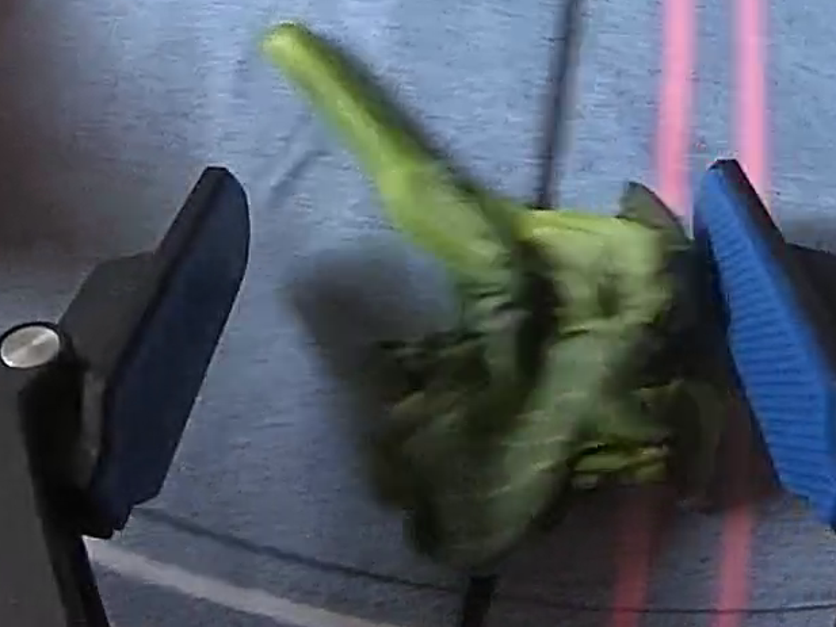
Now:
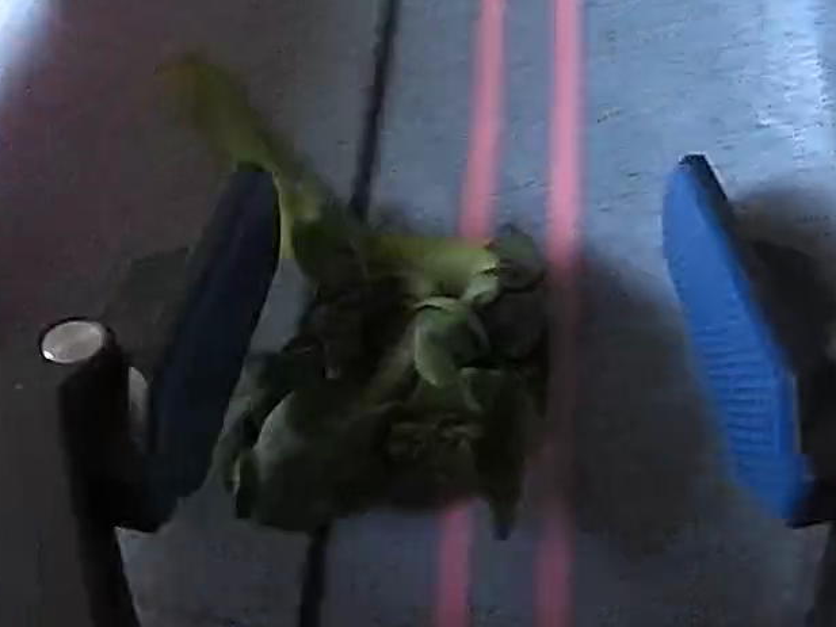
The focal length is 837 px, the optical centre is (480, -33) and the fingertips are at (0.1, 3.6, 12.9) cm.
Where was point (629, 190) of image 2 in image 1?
[812, 163]
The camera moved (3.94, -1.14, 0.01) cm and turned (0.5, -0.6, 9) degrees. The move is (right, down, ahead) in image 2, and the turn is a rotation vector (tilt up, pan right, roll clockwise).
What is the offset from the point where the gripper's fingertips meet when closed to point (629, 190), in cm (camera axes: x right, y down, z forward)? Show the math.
Match in image 1: (812, 163)
Lens distortion: too large to triangulate
Estimated depth: about 13.3 cm
Right of the camera: about 2.5 cm
Down from the camera: about 3.7 cm
Offset = (right, down, depth) - fingertips = (2.5, 3.7, 13.3) - (0.1, 3.6, 12.9) = (2.4, 0.1, 0.4) cm
Would the fingertips close on that exact spot? maybe
